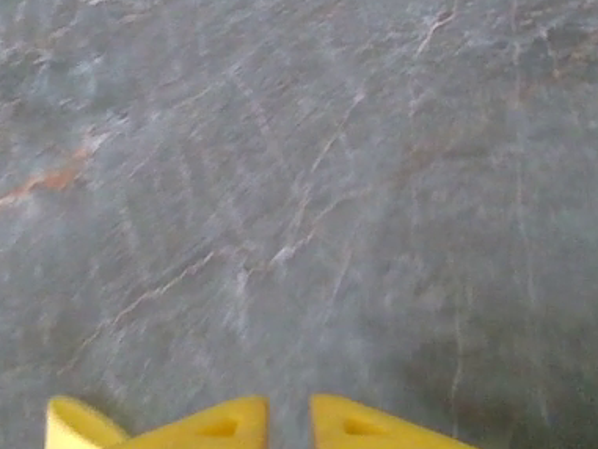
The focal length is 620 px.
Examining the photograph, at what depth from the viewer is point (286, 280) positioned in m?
0.121

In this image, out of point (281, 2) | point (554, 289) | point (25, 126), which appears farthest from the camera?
point (25, 126)

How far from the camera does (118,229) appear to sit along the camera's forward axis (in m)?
0.154

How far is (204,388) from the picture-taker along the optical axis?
5.34 inches

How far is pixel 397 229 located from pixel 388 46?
32 mm

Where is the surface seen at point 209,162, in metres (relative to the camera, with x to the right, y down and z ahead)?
(-0.020, -0.014, 0.133)

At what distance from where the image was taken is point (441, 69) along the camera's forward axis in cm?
9.9

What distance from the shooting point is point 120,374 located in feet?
0.508

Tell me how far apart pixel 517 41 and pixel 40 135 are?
0.456ft

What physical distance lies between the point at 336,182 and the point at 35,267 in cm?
11.0

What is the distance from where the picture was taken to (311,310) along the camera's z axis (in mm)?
117

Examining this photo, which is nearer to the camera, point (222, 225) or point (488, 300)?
point (488, 300)

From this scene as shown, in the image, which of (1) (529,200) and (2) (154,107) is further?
(2) (154,107)

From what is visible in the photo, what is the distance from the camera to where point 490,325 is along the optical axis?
0.314 feet

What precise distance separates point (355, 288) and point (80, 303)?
8.8 centimetres

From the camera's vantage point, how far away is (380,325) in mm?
108

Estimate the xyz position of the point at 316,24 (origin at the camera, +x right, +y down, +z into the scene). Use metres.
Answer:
(0.003, -0.038, 0.115)

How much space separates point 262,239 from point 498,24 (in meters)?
0.060

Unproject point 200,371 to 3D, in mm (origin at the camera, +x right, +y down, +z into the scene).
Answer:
(-22, 32, 137)

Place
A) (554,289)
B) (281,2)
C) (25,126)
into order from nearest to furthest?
(554,289), (281,2), (25,126)

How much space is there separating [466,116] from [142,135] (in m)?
0.083

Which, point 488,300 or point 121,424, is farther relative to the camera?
point 121,424

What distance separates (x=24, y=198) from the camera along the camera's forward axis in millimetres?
183
